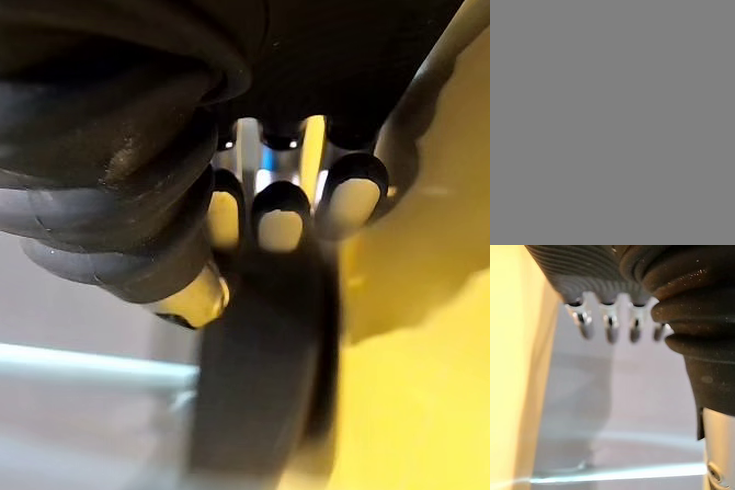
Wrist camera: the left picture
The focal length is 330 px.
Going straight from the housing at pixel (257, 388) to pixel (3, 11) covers 15.1 cm.
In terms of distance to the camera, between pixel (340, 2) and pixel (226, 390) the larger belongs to pixel (226, 390).
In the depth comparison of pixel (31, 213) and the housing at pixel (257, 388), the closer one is pixel (31, 213).
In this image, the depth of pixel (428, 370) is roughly 14.8 cm.
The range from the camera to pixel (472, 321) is 14.2 cm.
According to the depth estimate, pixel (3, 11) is 3.7 cm from the camera.
